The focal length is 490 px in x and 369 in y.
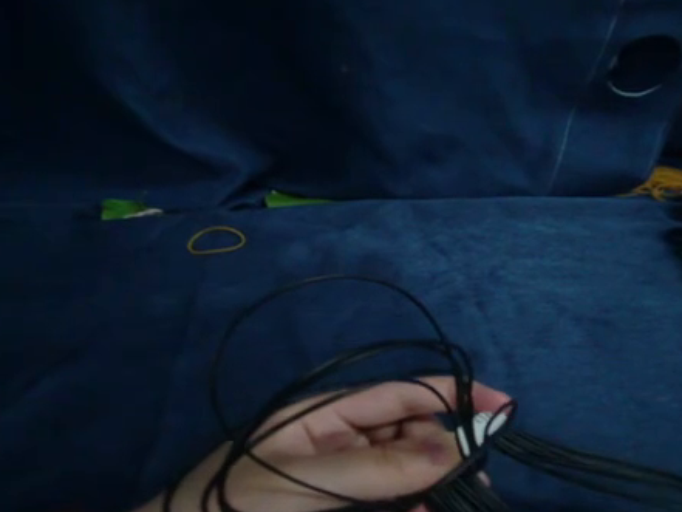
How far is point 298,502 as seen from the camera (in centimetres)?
13.0

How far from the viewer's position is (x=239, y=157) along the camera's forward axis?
41.9 cm

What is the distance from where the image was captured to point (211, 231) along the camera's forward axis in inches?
15.78

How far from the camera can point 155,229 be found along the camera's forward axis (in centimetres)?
41.4

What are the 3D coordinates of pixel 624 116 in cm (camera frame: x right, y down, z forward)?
(21.8, -14.2, 37.7)

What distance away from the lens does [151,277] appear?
353mm

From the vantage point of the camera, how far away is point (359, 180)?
421 mm

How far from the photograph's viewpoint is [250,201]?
0.435m

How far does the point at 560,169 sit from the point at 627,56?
10.7 centimetres

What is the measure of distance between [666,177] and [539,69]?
0.209m

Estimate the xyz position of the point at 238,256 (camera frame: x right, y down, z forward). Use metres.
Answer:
(-0.076, 0.002, 0.373)

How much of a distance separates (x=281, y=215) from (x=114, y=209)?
0.144 metres

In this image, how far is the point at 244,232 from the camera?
1.305 ft

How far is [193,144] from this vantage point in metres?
0.407

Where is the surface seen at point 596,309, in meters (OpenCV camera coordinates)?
(0.160, 0.045, 0.296)

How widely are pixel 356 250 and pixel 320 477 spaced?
25.3 cm
